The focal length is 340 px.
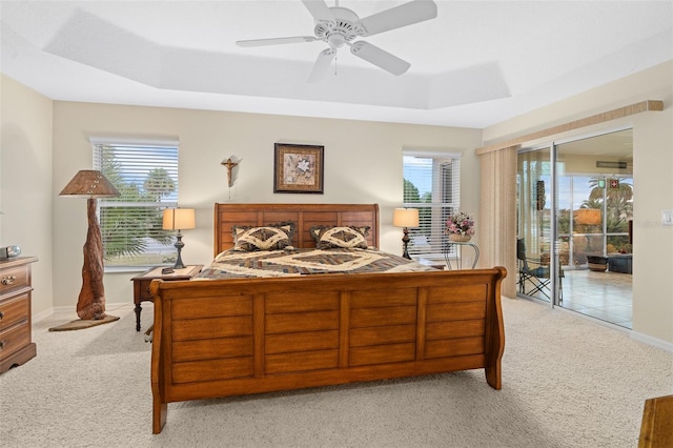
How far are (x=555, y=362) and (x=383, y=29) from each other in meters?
2.80

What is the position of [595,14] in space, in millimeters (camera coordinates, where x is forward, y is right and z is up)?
(2584, 1976, 1600)

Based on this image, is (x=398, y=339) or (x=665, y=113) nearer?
(x=398, y=339)

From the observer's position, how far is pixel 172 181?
14.1 feet

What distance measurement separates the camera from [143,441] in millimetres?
1786

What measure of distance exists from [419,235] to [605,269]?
2.22 metres

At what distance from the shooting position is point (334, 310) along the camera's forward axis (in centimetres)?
216

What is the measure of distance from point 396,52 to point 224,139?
2.38 metres

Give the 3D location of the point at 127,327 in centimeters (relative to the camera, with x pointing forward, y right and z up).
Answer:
(349, -215, -107)

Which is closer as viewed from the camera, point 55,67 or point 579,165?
point 55,67

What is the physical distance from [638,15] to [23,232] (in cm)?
577

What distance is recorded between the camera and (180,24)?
9.41 feet

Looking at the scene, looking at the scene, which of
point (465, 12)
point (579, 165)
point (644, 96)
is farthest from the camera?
point (579, 165)

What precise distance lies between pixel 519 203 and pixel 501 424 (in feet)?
11.5

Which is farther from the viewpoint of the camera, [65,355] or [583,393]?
[65,355]

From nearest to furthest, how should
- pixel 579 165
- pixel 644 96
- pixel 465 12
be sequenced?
pixel 465 12
pixel 644 96
pixel 579 165

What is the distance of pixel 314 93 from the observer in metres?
3.95

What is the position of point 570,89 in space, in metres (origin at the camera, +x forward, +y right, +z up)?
(3.67, 2.54, 1.45)

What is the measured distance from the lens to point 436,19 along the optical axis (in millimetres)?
2754

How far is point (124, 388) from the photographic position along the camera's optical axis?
7.58ft

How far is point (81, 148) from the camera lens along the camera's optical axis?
4.02m

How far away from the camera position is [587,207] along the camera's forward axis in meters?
3.87

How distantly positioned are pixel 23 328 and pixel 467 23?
436 cm
